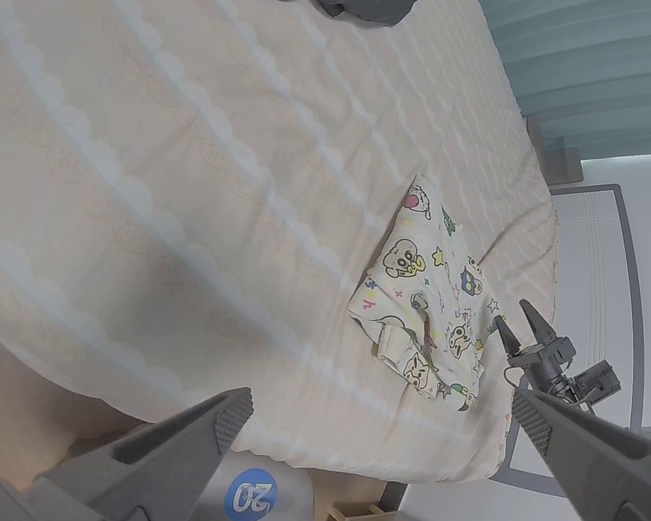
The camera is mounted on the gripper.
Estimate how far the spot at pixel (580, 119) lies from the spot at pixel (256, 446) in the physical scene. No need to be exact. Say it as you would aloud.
One thousand nine hundred seventy-five millimetres
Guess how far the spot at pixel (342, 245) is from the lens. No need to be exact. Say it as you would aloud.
Two hundred sixty-nine millimetres
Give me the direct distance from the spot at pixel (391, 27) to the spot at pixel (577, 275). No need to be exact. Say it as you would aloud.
One thousand two hundred ten millimetres
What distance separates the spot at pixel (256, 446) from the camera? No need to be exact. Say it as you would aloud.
Two hundred twenty-three millimetres
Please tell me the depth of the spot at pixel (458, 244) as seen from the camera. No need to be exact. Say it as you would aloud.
Three hundred seventy-eight millimetres
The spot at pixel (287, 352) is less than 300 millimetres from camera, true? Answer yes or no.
Yes
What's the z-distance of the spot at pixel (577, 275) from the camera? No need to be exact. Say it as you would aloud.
Eight hundred ninety-seven millimetres
